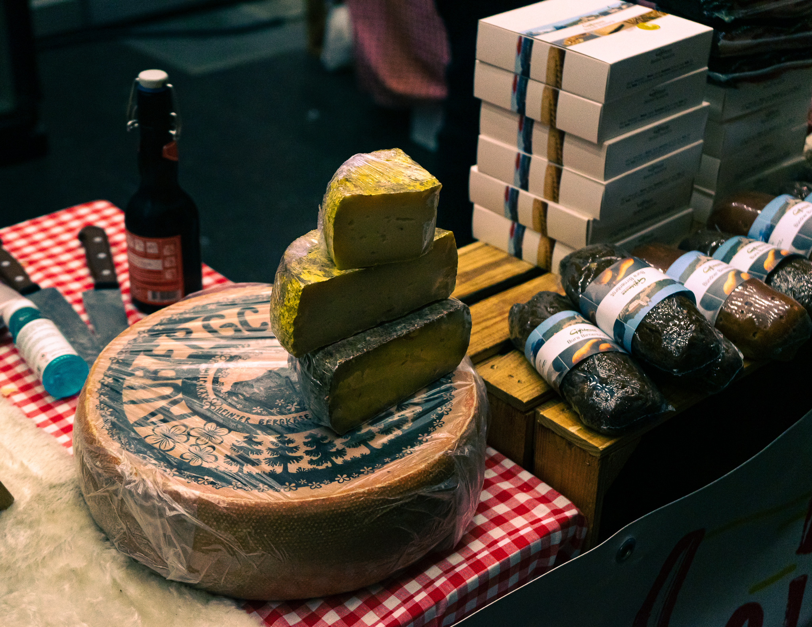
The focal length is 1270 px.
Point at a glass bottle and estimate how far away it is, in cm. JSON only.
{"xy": [158, 204], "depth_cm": 117.0}
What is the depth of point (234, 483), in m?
0.945
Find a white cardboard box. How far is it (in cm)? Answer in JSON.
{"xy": [585, 109], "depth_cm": 114.0}
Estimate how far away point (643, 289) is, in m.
1.062
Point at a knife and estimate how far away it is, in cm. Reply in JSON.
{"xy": [103, 287], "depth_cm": 126.0}
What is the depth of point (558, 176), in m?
1.209
